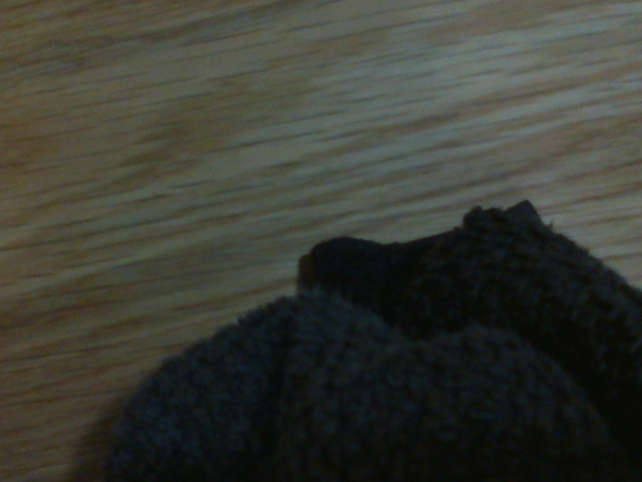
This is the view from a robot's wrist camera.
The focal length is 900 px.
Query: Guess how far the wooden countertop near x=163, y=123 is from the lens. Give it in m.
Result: 0.216 metres
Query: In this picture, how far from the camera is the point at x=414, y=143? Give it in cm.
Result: 21.9 centimetres
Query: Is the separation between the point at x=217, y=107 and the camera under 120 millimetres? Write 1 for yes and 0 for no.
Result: 0
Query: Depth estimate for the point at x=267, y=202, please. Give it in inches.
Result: 8.4 inches
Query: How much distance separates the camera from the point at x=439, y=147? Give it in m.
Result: 0.219 metres
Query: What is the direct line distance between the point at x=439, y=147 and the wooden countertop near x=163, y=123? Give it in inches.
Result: 2.6 inches
